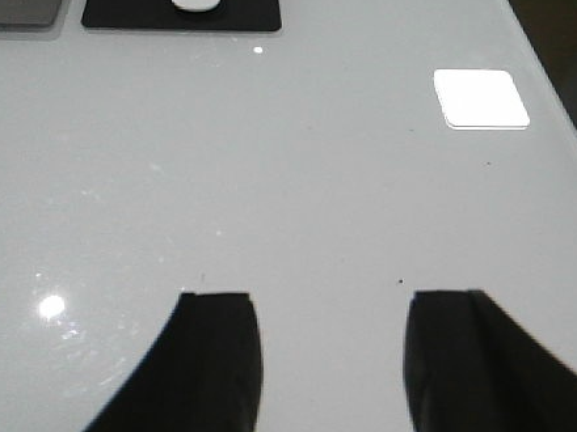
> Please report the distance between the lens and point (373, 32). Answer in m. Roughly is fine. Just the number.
0.70
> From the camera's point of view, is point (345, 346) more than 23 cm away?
Yes
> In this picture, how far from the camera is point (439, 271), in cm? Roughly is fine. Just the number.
50
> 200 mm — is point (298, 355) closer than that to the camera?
No
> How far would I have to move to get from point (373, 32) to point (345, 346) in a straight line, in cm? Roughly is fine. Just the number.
38
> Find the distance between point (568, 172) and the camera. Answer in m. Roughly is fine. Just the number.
0.58
